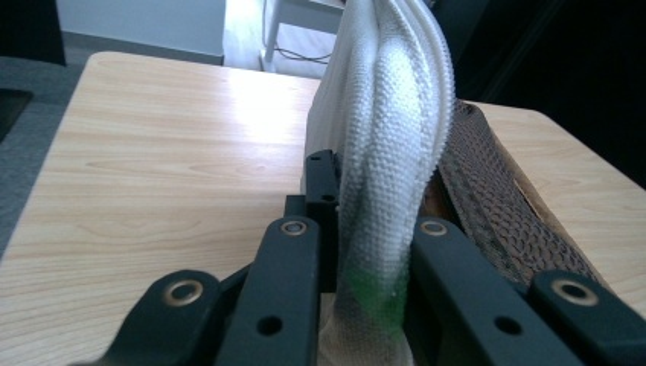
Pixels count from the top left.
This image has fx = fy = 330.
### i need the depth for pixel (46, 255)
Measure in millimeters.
The camera is separated from pixel (46, 255) by 198 mm.

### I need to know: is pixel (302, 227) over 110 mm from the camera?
no

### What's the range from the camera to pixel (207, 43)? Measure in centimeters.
From where the picture was taken, pixel (207, 43) is about 166.6 cm away.

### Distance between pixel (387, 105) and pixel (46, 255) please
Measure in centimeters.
A string stretched from pixel (387, 105) to pixel (46, 255) would measure 22.7 cm.

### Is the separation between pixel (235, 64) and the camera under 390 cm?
yes

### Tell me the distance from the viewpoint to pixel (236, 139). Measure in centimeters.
Relative to the camera, pixel (236, 139) sits at a depth of 33.2 cm.

